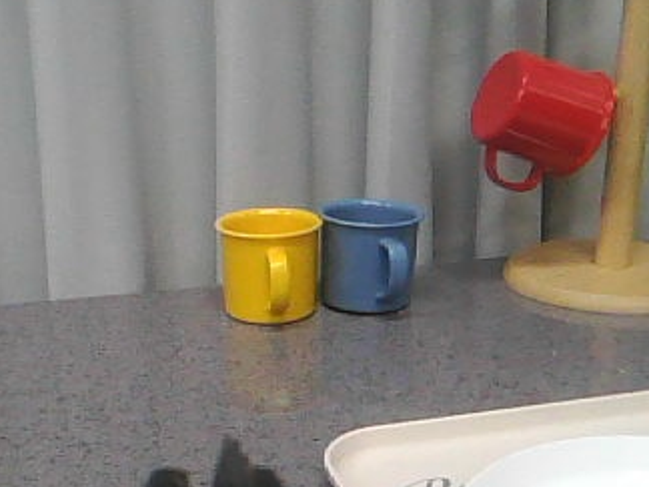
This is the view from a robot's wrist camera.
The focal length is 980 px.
Not the length, the width: how wide is the yellow mug located at [267, 243]? In centimeters, please. Reply in plain English. Answer: It's about 6.7 centimetres across.
Tell me how wide the blue mug located at [369, 233] is. In centimeters, please. Reply in plain English. Answer: The blue mug located at [369, 233]: about 6.5 centimetres.
If I'm looking through this camera, how far away is the yellow mug located at [267, 243]? In centimeters, please. Reply in plain English. Answer: Estimated at 66.4 centimetres.
Checking: how far is the red mug located at [543, 109] from my camera right now? In centimeters, please. Reply in plain English. Answer: It's roughly 65.8 centimetres from the lens.
camera to the blue mug located at [369, 233] distance pls
In centimeters, please. Reply in plain English. Answer: That's 67.8 centimetres.
